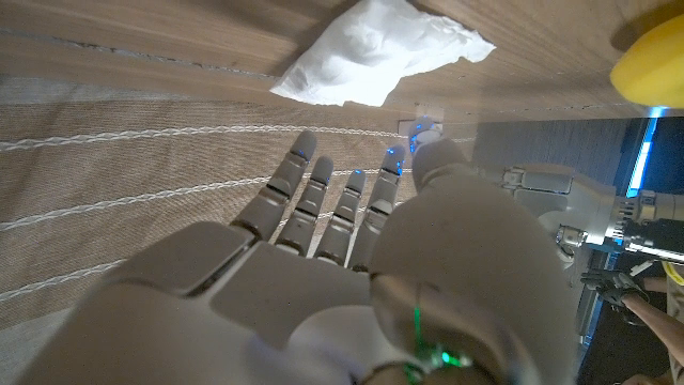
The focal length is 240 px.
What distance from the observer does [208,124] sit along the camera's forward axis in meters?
0.477

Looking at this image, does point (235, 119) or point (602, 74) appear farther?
point (235, 119)

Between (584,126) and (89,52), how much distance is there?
228.1 cm

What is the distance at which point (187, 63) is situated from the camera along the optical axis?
23.9cm

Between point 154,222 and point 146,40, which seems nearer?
point 146,40

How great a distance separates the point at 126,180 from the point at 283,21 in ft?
1.504

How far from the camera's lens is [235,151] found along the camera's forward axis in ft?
1.676

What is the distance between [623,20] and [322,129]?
52.6 centimetres

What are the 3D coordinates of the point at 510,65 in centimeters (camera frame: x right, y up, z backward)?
(14.1, 10.7, -20.5)

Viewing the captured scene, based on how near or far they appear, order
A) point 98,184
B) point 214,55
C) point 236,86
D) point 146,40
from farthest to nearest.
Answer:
point 98,184 → point 236,86 → point 214,55 → point 146,40

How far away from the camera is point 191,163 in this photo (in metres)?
0.474

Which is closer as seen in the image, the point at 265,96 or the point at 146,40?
the point at 146,40

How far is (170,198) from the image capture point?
0.465 metres

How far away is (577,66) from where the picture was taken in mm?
202

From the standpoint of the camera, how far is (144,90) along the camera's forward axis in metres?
0.404

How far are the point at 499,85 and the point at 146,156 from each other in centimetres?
56.3

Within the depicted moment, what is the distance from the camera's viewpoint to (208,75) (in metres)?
0.281

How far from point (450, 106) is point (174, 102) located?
20.00 inches

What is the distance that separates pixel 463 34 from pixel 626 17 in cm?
7.8

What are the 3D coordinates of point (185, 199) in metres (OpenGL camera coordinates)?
(-0.321, 0.003, -0.479)

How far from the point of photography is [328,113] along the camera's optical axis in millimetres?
606

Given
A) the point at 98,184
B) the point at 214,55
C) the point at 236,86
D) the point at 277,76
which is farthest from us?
the point at 98,184

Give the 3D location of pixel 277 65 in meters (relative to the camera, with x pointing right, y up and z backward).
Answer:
(-0.068, 0.123, -0.235)
